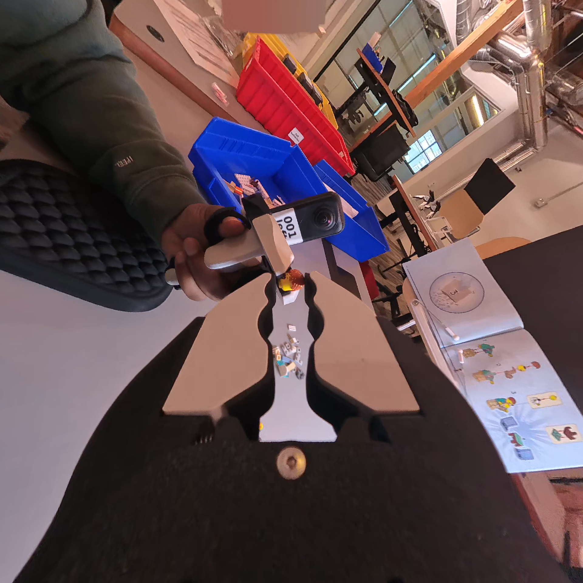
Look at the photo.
**Question:** Estimate the true distance between point 469,178 and point 181,282.
[1] 586 cm
[2] 311 cm
**Answer:** [1] 586 cm

**Question:** depth of point 178,138
[1] 218 cm
[2] 45 cm
[3] 99 cm
[4] 479 cm
**Answer:** [2] 45 cm

**Question:** what depth is point 324,402 at
[1] 12 cm
[2] 20 cm
[3] 4 cm
[4] 7 cm
**Answer:** [4] 7 cm

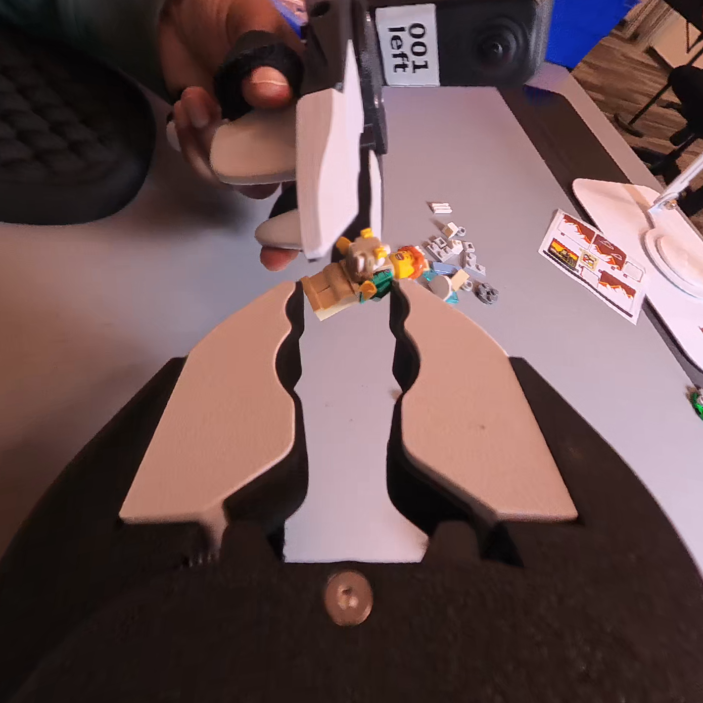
**Question:** Estimate the true distance between point 693,154 and point 72,428.
[1] 402 cm
[2] 738 cm
**Answer:** [1] 402 cm

**Question:** depth of point 693,154
[1] 285 cm
[2] 442 cm
**Answer:** [1] 285 cm

**Question:** what depth is point 453,142 at
[1] 98 cm
[2] 37 cm
[3] 60 cm
[4] 22 cm
**Answer:** [2] 37 cm

